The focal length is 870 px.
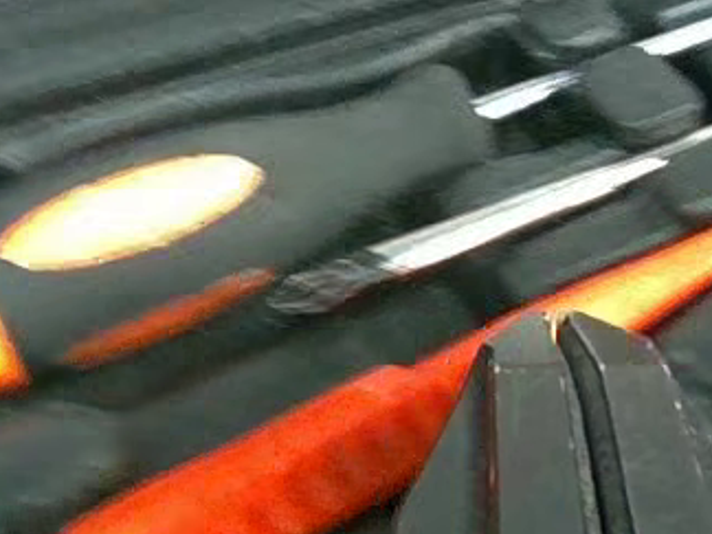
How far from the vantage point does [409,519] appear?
0.207 ft

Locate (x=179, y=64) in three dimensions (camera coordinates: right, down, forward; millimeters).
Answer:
(-23, -27, 123)

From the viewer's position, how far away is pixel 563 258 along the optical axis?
11.9cm

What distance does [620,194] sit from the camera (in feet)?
0.415

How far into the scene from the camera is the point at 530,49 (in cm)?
14.3

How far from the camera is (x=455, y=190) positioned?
0.125 metres

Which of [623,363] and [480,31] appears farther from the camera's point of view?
[480,31]

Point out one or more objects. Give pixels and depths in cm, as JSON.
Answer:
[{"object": "slim orange screwdriver", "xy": [335, 471], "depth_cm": 9.7}]

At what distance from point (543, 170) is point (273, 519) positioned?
0.065m

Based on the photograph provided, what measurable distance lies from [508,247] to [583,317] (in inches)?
1.28

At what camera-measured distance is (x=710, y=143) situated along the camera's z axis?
0.129 metres

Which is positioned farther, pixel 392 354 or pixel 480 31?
pixel 480 31

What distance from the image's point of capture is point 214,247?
111 millimetres

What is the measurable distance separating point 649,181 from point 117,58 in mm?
77

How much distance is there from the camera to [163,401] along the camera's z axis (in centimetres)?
11.0

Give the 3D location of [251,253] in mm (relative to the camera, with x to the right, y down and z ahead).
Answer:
(-13, -2, 112)

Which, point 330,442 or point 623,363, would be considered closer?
point 623,363

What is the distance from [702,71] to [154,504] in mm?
117
